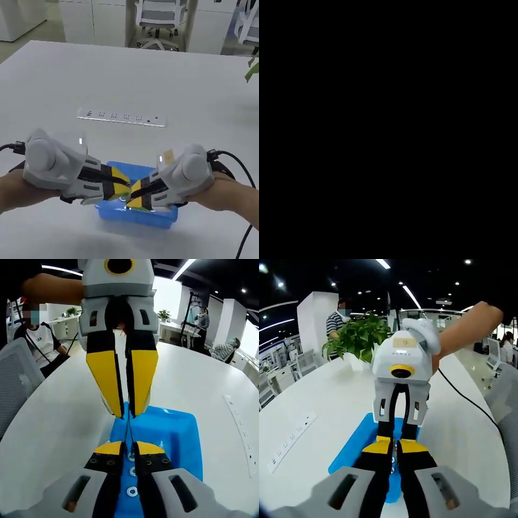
Query: What's the additional depth of the container at (354, 445) compared with the spot at pixel (402, 437), in m? Return JSON.
Result: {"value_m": 0.056}
Query: The spot at pixel (430, 392) is how far from the camera, in m? Return JSON.
Result: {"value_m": 0.394}
Query: Estimate the true distance between the container at (354, 445) and the spot at pixel (334, 427). Use m. Return JSON.
Result: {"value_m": 0.127}
Query: From this vantage point, how far off is the spot at pixel (482, 422), in m? Return JSON.
Result: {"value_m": 0.229}
Query: Which is at a greater distance from the camera, the spot at pixel (307, 426) or the spot at pixel (417, 448)? Return JSON.
Result: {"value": "spot at pixel (307, 426)"}
